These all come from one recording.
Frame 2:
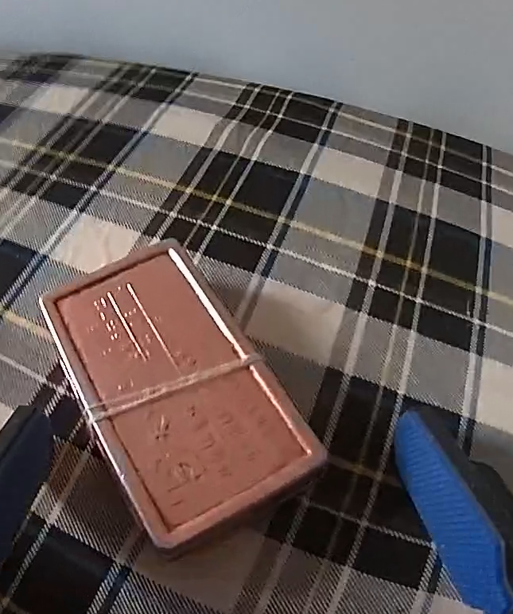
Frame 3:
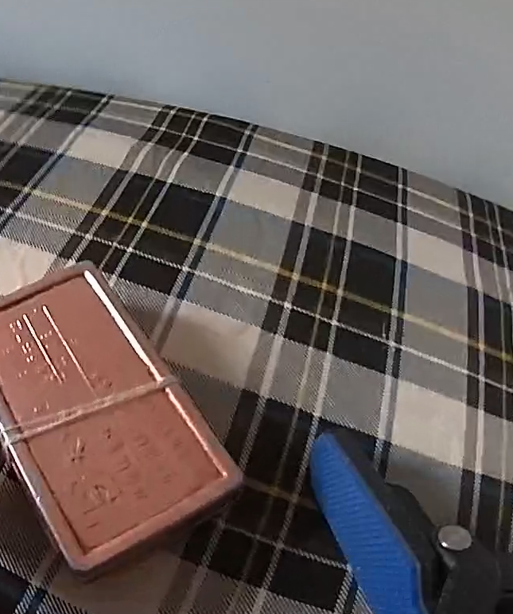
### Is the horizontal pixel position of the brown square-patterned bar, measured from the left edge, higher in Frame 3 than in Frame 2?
No

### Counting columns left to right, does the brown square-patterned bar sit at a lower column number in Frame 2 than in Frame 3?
No

